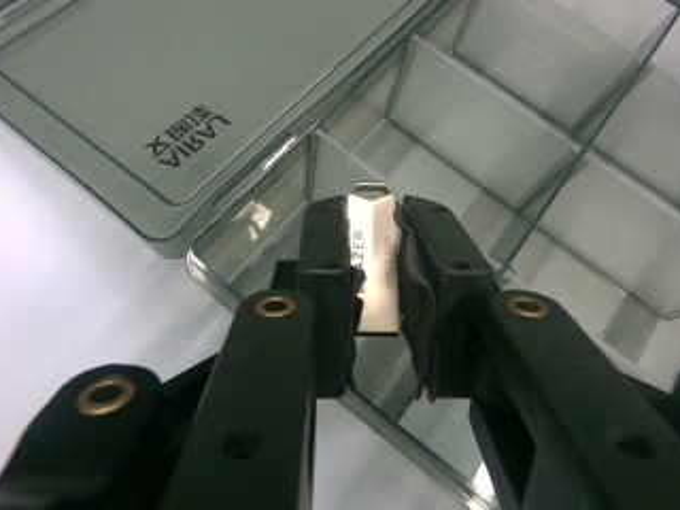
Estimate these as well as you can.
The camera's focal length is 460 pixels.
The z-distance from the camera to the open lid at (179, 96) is 162 millimetres.
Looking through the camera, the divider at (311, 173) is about 146 millimetres away.
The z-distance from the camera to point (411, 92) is 163 millimetres.
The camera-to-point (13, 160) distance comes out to 163 millimetres.
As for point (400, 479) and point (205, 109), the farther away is point (205, 109).
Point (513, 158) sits 155 millimetres from the camera.
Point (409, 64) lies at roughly 153 millimetres from the camera.
